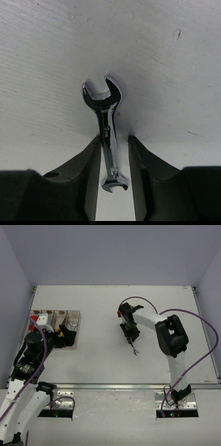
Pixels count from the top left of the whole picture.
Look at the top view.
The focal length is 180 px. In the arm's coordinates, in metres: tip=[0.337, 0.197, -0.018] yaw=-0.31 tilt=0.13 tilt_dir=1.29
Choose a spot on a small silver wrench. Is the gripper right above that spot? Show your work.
Small silver wrench: pixel (106, 133)
Going straight down, the gripper lands at: (114, 140)
Gap right in the picture ≈ -0.005 m
Gap up in the picture ≈ 0.015 m
Picture right, in the arm's axes = (cos(yaw), sin(yaw)) = (cos(-0.31), sin(-0.31)) = (0.952, -0.305)
Picture up, in the arm's axes = (-sin(yaw), cos(yaw)) = (0.305, 0.952)
Move = gap right × picture right + gap up × picture up = -0.005 × (0.952, -0.305) + 0.015 × (0.305, 0.952) = (0.000, 0.016) m
New position = tip + move = (0.337, 0.197) + (0.000, 0.016) = (0.337, 0.213) m
Length of the move = √(0.000² + 0.016²) = 0.016 m
Lined up (within 0.02 m)? 0.016 < 0.02, so yes
